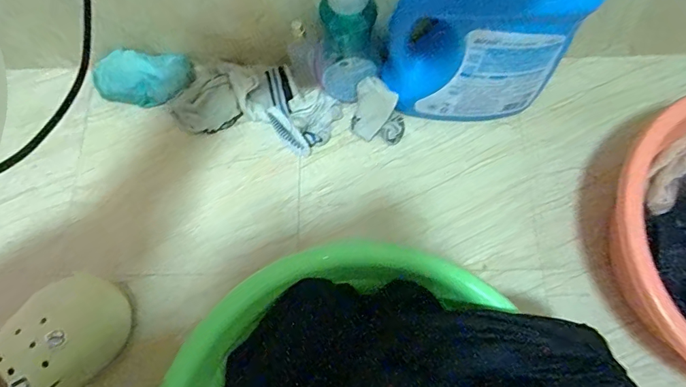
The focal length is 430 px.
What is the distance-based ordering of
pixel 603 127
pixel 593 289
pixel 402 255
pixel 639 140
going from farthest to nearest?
1. pixel 603 127
2. pixel 593 289
3. pixel 639 140
4. pixel 402 255

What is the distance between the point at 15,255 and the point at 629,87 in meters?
0.826

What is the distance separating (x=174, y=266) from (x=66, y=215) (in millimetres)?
164

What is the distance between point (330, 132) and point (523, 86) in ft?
0.800

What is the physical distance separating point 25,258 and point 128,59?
28.1 cm

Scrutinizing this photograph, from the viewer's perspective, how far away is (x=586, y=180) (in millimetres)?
555

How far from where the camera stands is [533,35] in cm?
42.1

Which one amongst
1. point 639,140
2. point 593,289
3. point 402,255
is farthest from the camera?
point 593,289

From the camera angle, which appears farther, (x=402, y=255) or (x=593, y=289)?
(x=593, y=289)

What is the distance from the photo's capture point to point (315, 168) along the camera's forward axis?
57.1 cm

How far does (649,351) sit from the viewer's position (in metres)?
0.487

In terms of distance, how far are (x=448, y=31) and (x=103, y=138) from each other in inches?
18.37

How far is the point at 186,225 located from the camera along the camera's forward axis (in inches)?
21.80

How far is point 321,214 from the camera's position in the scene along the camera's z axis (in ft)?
1.814

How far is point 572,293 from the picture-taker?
20.35 inches

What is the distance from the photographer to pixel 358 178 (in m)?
0.564

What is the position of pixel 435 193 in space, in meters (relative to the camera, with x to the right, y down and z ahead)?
(0.119, 0.000, 0.554)

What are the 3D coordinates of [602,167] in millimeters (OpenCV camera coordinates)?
(335, -33, 558)

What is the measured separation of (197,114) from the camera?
1.897 ft

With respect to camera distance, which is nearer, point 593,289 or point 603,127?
point 593,289

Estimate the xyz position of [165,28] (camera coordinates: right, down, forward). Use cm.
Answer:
(-22.8, -21.1, 55.4)

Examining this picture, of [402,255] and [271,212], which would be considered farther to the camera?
[271,212]

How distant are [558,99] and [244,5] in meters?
0.427
